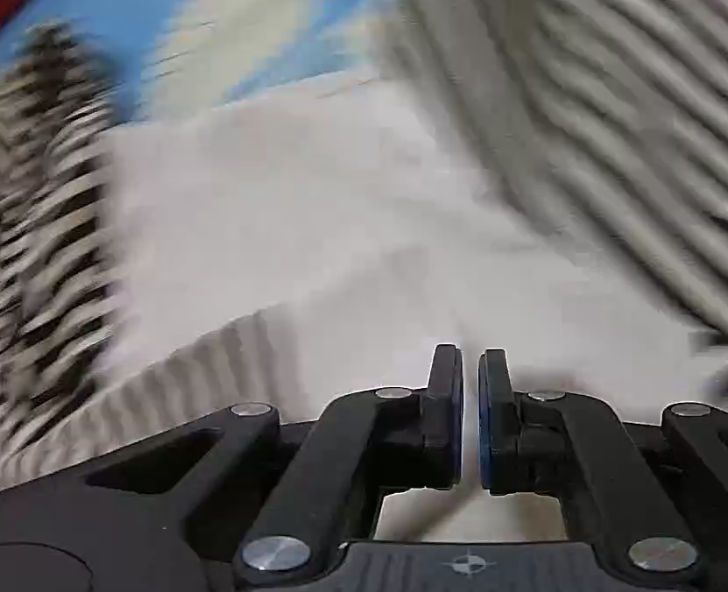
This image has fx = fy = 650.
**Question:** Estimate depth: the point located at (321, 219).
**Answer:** 26.4 cm

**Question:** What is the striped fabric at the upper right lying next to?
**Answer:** It is next to a plain whitish fabric.

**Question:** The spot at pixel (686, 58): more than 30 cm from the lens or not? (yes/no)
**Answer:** no

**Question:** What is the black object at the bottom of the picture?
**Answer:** It is a robotic gripper with two fingers.

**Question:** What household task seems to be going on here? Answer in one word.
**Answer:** Laundry

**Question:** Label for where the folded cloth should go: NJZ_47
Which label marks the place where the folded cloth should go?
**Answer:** NJZ_47

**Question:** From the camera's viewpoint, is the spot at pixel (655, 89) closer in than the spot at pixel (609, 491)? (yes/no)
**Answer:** no

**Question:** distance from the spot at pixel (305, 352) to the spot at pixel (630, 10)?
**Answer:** 18.3 cm

